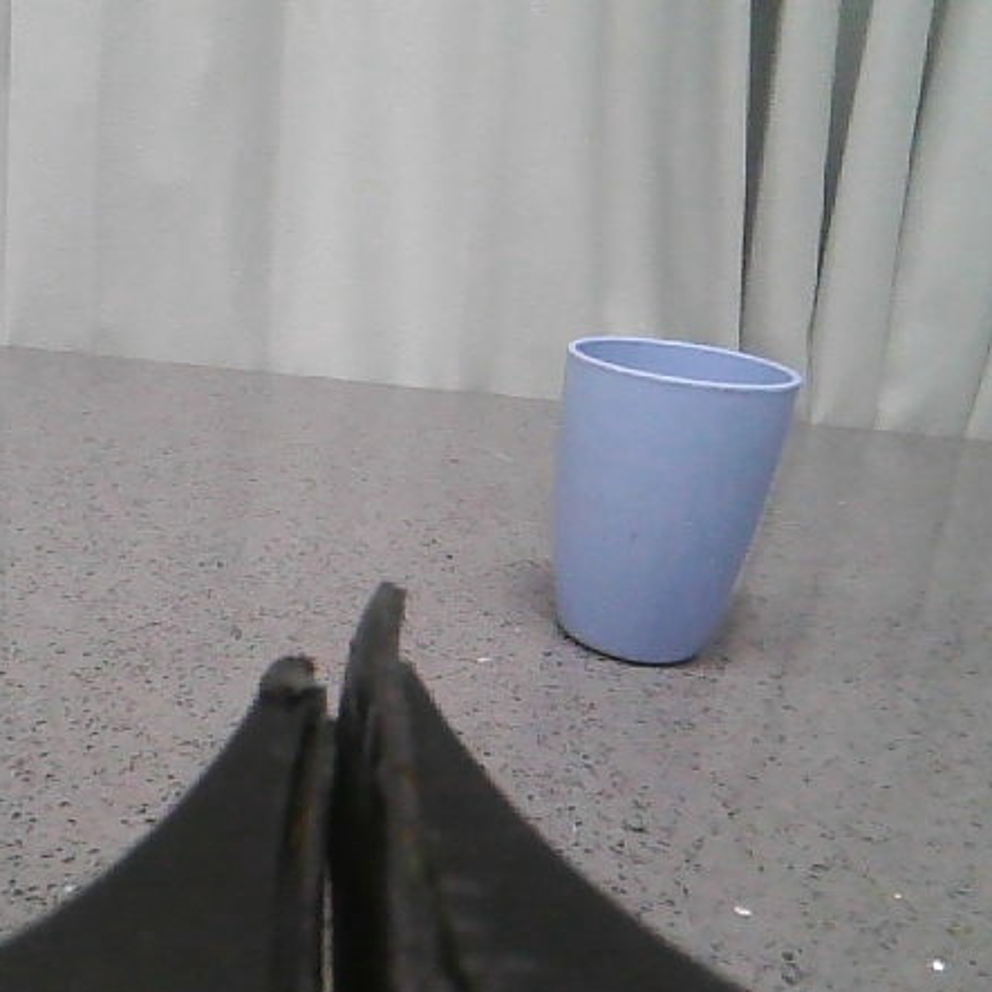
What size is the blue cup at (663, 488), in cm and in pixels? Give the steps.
Real size ≈ 12.2 cm
Edge pixels: (635, 661), (688, 343)
Apparent size = sqrt((688 - 635)^2 + (661 - 343)^2) = 322 px
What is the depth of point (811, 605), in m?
0.47
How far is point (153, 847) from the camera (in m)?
0.08
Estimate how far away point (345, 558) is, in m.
0.46
